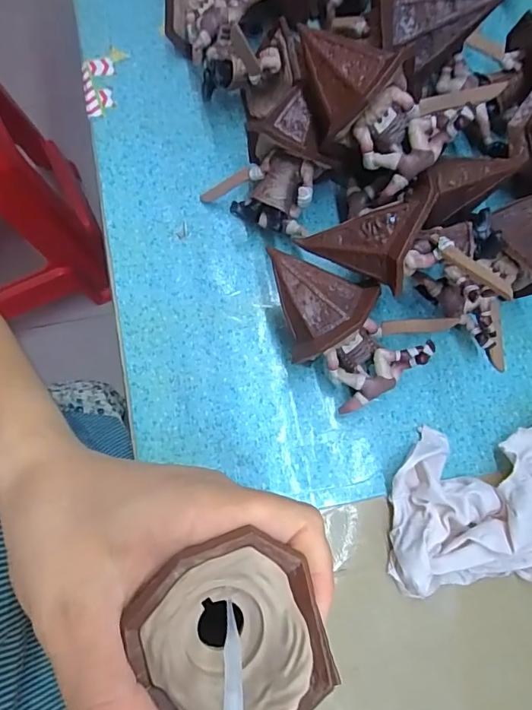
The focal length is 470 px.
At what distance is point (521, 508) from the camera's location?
0.833 feet

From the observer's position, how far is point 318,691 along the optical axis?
0.487ft

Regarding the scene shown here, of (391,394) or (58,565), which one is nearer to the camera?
(58,565)

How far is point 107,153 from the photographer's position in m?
0.344

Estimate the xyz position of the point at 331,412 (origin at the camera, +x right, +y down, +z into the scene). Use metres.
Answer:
(0.042, 0.037, 0.301)

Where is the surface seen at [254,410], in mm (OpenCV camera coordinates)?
(-7, 35, 299)

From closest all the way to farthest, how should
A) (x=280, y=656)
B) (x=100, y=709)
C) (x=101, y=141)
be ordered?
(x=100, y=709) → (x=280, y=656) → (x=101, y=141)

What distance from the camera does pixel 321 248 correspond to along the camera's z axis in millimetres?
264

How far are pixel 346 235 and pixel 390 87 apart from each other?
85 mm

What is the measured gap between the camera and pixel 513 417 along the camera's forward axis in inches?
11.82

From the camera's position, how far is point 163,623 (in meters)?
0.149

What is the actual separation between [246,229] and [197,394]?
0.120 metres

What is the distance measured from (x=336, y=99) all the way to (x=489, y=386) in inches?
7.82

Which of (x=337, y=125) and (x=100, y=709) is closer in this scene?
(x=100, y=709)

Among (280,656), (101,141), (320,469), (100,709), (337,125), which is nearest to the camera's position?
(100,709)

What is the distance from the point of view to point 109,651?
0.465ft

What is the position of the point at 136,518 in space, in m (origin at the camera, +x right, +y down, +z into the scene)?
(-0.043, 0.054, 0.157)

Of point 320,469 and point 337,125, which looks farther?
point 320,469

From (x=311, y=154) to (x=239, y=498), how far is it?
205 mm

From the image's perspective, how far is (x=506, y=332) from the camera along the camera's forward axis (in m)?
0.314

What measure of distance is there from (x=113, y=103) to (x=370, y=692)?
42.5cm

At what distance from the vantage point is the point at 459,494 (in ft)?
0.883

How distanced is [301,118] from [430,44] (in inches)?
3.36
